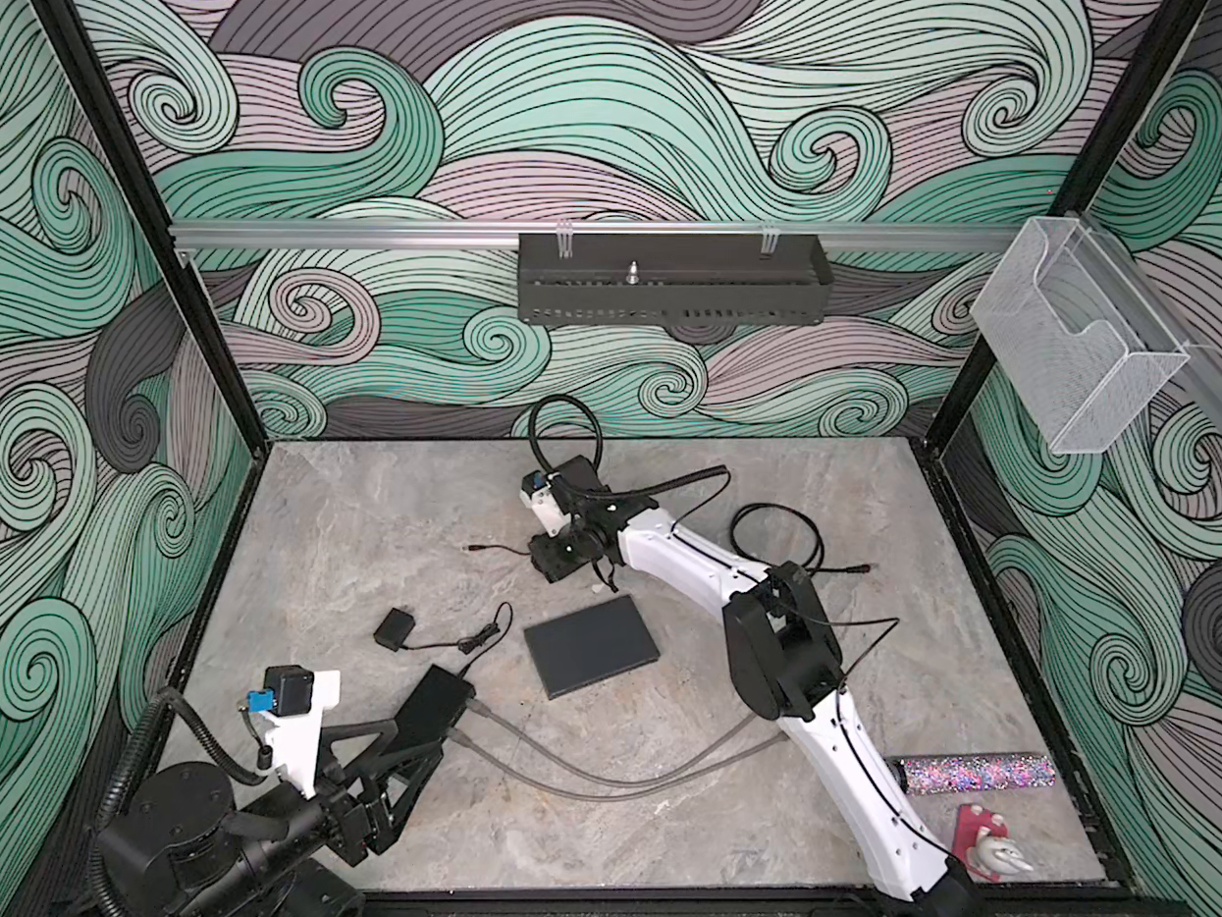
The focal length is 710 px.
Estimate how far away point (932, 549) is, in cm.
111.2
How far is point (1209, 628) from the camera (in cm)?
76.2
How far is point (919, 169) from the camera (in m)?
0.936
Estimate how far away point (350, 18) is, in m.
0.805
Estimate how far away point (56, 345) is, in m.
0.794
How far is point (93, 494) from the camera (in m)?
0.859
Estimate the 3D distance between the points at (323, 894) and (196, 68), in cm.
91.9
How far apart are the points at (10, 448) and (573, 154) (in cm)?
72.2
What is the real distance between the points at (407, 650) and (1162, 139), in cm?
111.0
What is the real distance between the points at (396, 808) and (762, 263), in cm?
81.2
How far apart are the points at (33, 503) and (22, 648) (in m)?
0.153
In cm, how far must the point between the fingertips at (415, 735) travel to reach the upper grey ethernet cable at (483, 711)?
31.8
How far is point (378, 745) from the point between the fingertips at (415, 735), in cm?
3.9
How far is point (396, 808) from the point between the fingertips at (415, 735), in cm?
7.0
